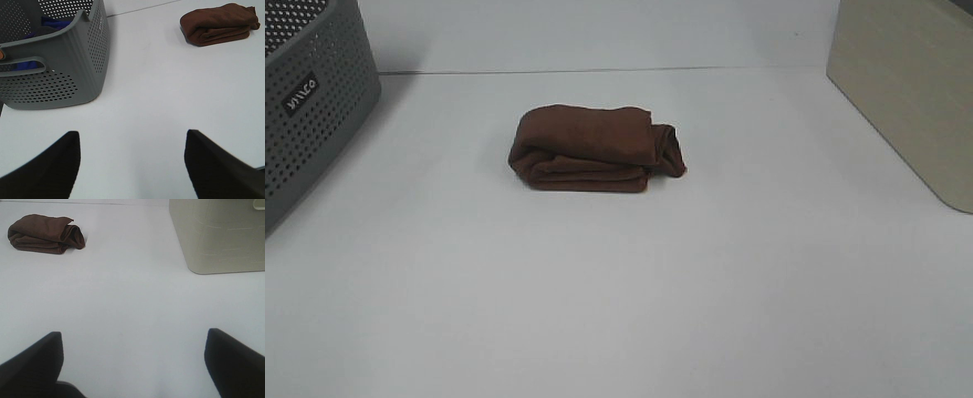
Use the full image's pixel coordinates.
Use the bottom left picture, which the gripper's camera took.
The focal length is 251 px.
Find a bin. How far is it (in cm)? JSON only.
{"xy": [219, 234], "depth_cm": 31.5}
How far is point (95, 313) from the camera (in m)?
0.342
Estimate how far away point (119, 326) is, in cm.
32.6
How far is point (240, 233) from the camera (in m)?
0.310
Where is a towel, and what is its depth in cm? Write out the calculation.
Pixel: (44, 233)
Endpoints: (7, 230), (83, 237)
Span in the image = √((83 - 7)² + (237 - 230)²) = 76 px
Real span ≈ 12.7 cm
Distance from the camera = focal length · real span / span in the image = 251 · 12.7 / 76 = 41.9 cm
